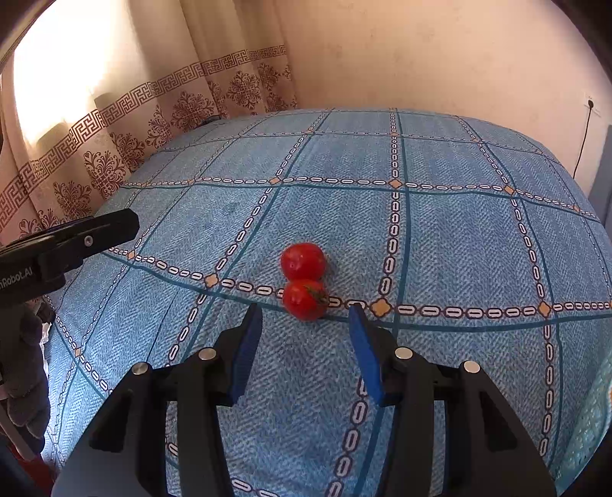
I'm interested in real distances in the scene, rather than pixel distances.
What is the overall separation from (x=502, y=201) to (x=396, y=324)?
16.7 cm

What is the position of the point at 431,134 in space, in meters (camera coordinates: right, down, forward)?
(0.184, -0.167, 0.272)

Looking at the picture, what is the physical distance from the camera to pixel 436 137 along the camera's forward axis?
26.4 centimetres

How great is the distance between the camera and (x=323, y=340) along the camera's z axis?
0.431 ft

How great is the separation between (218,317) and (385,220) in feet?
0.487

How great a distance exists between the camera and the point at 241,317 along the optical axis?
153 mm

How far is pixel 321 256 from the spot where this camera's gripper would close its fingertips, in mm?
41

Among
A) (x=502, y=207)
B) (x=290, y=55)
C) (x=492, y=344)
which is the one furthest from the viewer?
(x=290, y=55)

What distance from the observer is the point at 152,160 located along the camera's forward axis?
1.303ft

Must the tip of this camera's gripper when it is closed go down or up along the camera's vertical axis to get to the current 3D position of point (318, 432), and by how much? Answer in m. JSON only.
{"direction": "down", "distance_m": 0.058}

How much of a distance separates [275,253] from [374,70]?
99.0 cm

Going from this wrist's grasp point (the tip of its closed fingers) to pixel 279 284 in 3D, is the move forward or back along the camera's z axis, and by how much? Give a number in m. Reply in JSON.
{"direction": "forward", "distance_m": 0.033}

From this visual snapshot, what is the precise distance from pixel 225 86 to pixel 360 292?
0.775 m

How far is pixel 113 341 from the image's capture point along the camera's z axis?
14.7cm

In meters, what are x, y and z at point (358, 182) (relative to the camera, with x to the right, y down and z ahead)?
(0.054, -0.068, 0.221)

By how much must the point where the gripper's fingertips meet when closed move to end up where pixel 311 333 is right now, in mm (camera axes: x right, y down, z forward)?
(4, 13, 7)

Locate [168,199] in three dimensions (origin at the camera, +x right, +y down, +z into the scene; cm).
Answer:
(-18.1, -6.9, 27.3)

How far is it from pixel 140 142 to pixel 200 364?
23.55 inches

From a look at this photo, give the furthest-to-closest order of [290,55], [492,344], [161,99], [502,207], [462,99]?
[290,55], [462,99], [161,99], [502,207], [492,344]

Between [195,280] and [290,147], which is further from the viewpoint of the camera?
[290,147]

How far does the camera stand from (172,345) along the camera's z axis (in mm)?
143

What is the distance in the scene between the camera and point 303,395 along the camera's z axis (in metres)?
0.111

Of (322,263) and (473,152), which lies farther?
(473,152)

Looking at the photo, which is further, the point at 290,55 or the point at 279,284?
the point at 290,55

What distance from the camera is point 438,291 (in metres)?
0.132

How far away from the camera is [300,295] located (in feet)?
0.423

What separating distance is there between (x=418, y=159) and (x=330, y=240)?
0.151m
